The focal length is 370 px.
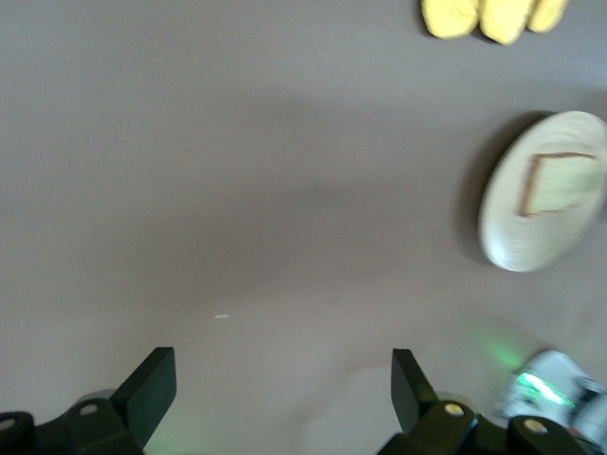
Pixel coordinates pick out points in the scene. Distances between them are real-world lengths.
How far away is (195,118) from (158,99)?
4.4cm

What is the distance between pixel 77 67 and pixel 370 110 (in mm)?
350

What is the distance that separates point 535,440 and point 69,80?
1.500ft

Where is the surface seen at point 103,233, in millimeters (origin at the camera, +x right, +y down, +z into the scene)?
(-244, 2, 440)

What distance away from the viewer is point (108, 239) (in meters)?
0.445

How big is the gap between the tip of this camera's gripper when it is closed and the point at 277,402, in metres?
0.561

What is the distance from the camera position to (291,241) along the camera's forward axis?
1.784 ft

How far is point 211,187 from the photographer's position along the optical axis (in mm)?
468

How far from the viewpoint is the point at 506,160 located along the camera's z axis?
617 millimetres

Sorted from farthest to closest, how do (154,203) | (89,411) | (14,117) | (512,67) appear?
(512,67) > (154,203) > (14,117) > (89,411)

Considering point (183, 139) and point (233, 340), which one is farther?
point (233, 340)

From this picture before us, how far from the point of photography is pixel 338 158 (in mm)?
520

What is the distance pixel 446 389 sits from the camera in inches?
33.97

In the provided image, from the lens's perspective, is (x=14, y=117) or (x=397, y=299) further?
(x=397, y=299)

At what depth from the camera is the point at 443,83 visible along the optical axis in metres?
0.537

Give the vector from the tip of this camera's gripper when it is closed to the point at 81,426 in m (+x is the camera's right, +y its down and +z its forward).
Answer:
(-0.050, -0.011, -0.068)

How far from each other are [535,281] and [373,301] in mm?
437

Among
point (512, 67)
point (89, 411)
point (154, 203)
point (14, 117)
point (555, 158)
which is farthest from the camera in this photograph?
point (555, 158)

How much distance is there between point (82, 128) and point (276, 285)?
12.79 inches

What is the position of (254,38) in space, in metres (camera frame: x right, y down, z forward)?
(-0.059, -0.222, 0.420)

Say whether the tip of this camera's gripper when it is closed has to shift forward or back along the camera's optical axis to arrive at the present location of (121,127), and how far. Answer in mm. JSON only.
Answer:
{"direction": "forward", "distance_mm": 239}

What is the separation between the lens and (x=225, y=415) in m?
0.631

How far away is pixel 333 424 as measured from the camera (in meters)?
0.753

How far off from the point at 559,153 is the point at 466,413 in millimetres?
721

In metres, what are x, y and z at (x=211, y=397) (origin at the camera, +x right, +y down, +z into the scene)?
(-0.156, 0.274, 0.604)

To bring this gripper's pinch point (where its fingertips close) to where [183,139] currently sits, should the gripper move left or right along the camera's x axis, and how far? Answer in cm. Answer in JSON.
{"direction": "left", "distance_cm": 13.5}

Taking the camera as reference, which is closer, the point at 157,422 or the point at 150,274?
the point at 157,422
